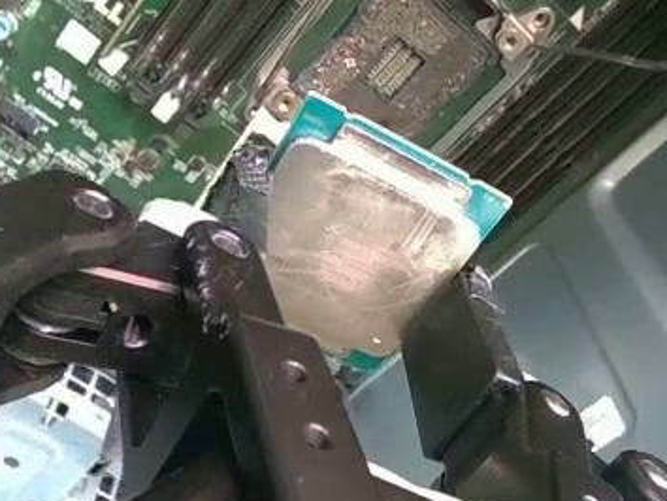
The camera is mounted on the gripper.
Prompt: What's the distance between pixel [357, 213] and pixel [249, 287]?
(A) 3 cm
(B) 2 cm
(C) 4 cm
(D) 6 cm
Response: (C)

Prompt: What's the distance between pixel [537, 243] and pixel [389, 177]?
(A) 9 cm
(B) 19 cm
(C) 5 cm
(D) 38 cm
Response: (B)

Prompt: What's the distance between pixel [494, 490] and pixel [72, 134]?
(A) 42 cm
(B) 24 cm
(C) 14 cm
(D) 72 cm
Response: (B)

Prompt: From where this photo was taken, how far away is pixel [72, 134]?
(A) 18 cm
(B) 47 cm
(C) 29 cm
(D) 12 cm
Response: (C)

Prompt: Depth to pixel [249, 287], please.
(A) 49 cm
(B) 10 cm
(C) 23 cm
Response: (B)

Prompt: distance from camera to pixel [389, 177]?
(A) 28 cm
(B) 14 cm
Response: (B)

